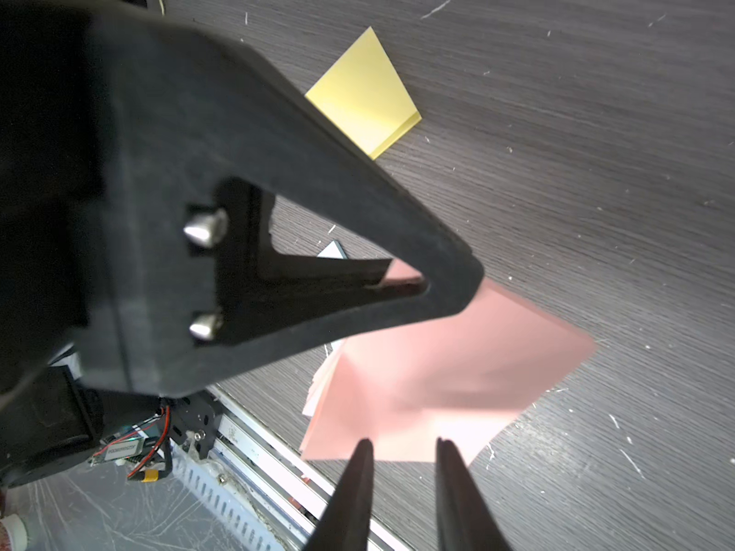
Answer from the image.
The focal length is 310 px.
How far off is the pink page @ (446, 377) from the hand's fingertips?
2.5 centimetres
